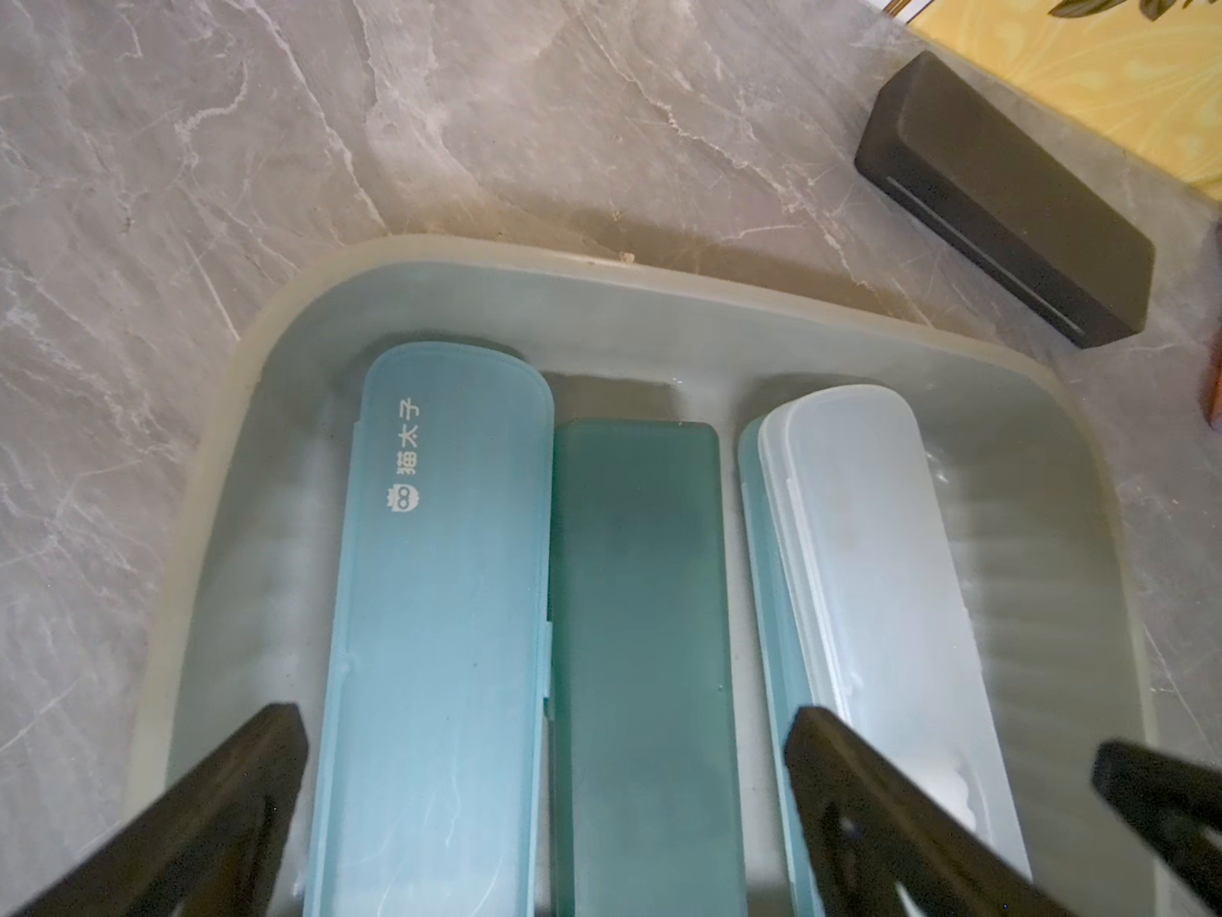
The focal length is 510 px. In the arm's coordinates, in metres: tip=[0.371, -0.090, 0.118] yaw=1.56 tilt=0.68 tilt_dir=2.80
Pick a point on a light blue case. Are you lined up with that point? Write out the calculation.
Light blue case: at (438, 657)
Where the gripper would land if lowered vertically: (470, 644)
Offset right in the image ≈ -0.011 m
Offset up in the image ≈ -0.004 m
Image right, in the arm's axes = (cos(yaw), sin(yaw)) = (cos(1.56), sin(1.56)) = (0.011, 1.000)
Image up, in the arm's axes = (-sin(yaw), cos(yaw)) = (-1.000, 0.011)
Move = offset right × image right + offset up × image up = -0.011 × (0.011, 1.000) + (-0.004) × (-1.000, 0.011) = (0.004, -0.011) m
New position = tip + move = (0.371, -0.090) + (0.004, -0.011) = (0.375, -0.101) m
Distance to move = √(0.004² + (-0.011)²) = 0.012 m
Lined up (within 0.02 m)? 0.012 < 0.02, so yes
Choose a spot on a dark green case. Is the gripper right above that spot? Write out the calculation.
Dark green case: at (647, 794)
Where the gripper would land if lowered vertically: (470, 644)
Offset right in the image ≈ 0.066 m
Offset up in the image ≈ -0.052 m
Image right, in the arm's axes = (cos(yaw), sin(yaw)) = (cos(1.56), sin(1.56)) = (0.011, 1.000)
Image up, in the arm's axes = (-sin(yaw), cos(yaw)) = (-1.000, 0.011)
Move = offset right × image right + offset up × image up = 0.066 × (0.011, 1.000) + (-0.052) × (-1.000, 0.011) = (0.053, 0.065) m
New position = tip + move = (0.371, -0.090) + (0.053, 0.065) = (0.424, -0.025) m
Distance to move = √(0.053² + 0.065²) = 0.084 m
Lined up (within 0.02 m)? 0.084 ≥ 0.02, so no
